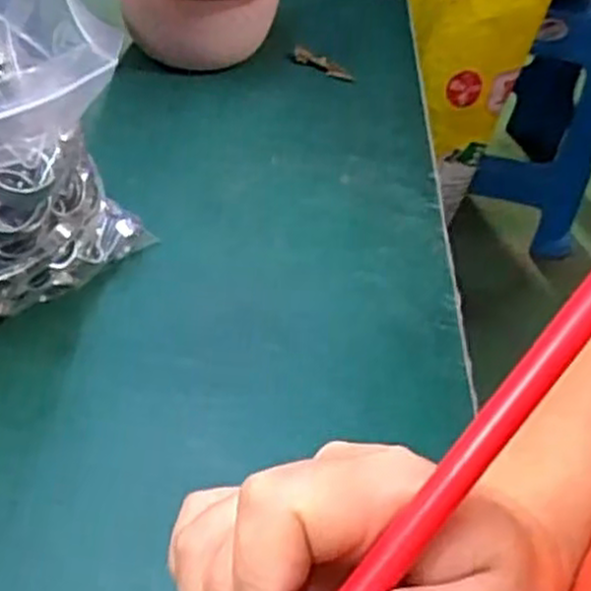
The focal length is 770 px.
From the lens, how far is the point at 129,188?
1.507ft

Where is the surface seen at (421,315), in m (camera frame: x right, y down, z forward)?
(0.069, 0.010, 0.441)

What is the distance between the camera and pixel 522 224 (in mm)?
1364

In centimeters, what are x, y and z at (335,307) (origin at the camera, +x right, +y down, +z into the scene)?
(2.2, 0.6, 43.8)

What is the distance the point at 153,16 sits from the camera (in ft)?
1.709

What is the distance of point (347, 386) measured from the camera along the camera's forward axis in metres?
0.412

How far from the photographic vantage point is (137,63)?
0.569 meters

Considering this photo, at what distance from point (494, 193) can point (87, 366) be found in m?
1.048

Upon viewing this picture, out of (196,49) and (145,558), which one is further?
(196,49)

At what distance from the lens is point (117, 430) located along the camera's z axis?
1.211 ft

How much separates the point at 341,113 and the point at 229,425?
26.8cm

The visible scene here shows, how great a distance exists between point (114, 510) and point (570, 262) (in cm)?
121.3

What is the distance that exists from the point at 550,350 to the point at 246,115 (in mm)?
377

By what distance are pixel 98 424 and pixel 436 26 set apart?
738 mm

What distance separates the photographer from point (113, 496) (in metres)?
0.350

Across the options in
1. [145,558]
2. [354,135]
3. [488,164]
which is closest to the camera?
[145,558]

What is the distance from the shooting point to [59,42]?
1.050ft

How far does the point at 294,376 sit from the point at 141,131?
8.04 inches

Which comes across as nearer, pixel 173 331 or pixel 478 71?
pixel 173 331

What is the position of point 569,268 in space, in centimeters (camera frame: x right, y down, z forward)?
(47.6, -5.2, 140.8)

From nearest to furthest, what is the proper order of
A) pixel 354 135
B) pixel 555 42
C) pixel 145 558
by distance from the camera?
1. pixel 145 558
2. pixel 354 135
3. pixel 555 42

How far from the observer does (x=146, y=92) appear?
1.771ft
